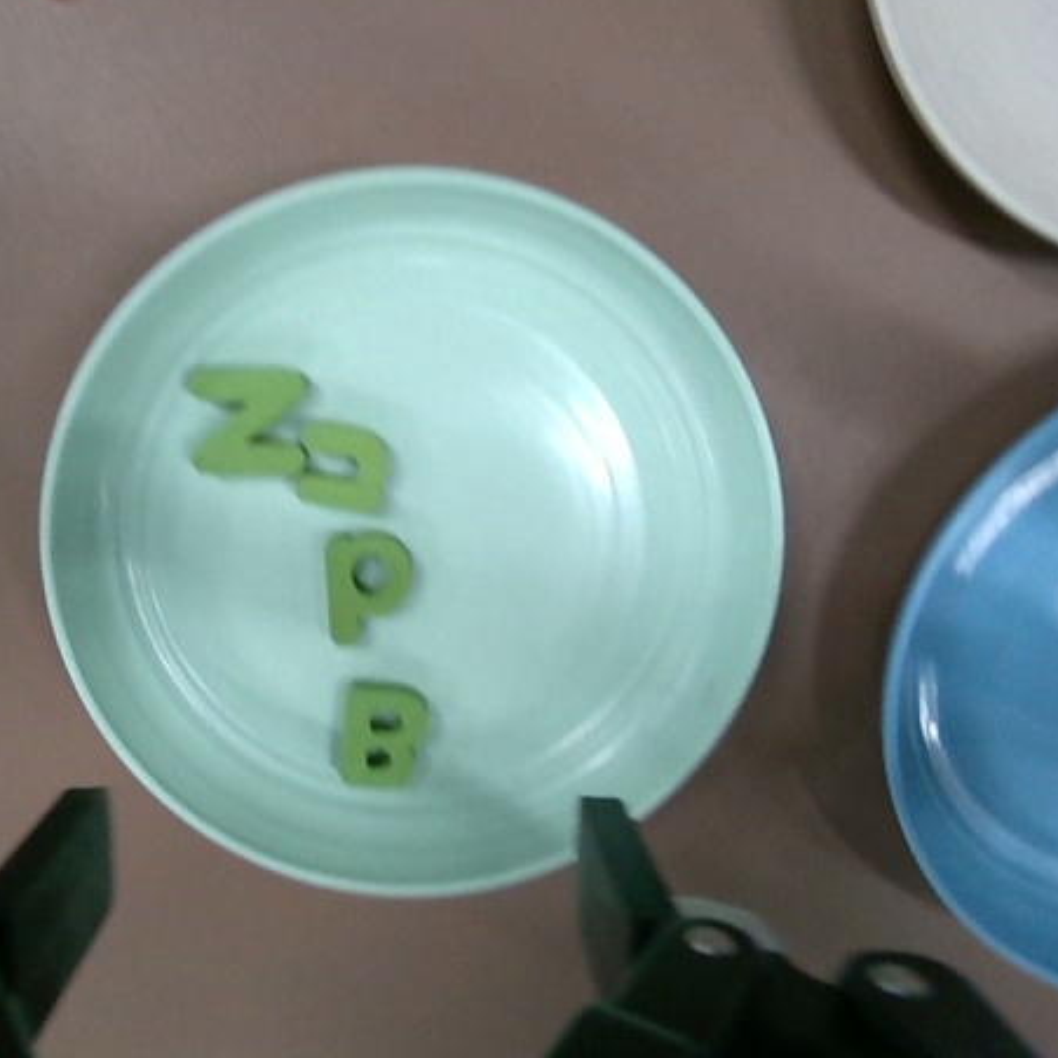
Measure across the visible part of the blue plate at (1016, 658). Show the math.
Real size: about 14.5 cm
Opposite edges: (1014, 446), (1014, 958)
Size in the image = 958 - 446 = 512 px
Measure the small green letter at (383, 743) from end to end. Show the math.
Real size: about 3.2 cm
Opposite edges: (378, 787), (392, 683)
Size in the image = sqrt((392 - 378)^2 + (787 - 683)^2) = 105 px
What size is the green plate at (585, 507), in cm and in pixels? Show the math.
Real size: about 19.3 cm
Opposite edges: (43, 532), (782, 532)
Size in the image = 782 - 43 = 739 px
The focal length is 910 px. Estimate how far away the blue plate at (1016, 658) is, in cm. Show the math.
Distance = focal length * real size / size in the image = 910 * 14.5 / 512 = 25.8 cm
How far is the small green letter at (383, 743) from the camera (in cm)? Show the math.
Distance = focal length * real size / size in the image = 910 * 3.2 / 105 = 27.7 cm
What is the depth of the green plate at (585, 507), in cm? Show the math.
Distance = focal length * real size / size in the image = 910 * 19.3 / 739 = 23.8 cm
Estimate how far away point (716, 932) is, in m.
0.108
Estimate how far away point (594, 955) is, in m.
0.137
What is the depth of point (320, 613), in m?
0.264
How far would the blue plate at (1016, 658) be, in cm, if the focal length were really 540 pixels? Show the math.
Distance = focal length * real size / size in the image = 540 * 14.5 / 512 = 15.3 cm
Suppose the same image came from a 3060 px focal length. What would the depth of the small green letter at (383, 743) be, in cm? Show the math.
Distance = focal length * real size / size in the image = 3060 * 3.2 / 105 = 93.3 cm
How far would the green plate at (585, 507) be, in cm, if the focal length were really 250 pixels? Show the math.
Distance = focal length * real size / size in the image = 250 * 19.3 / 739 = 6.5 cm
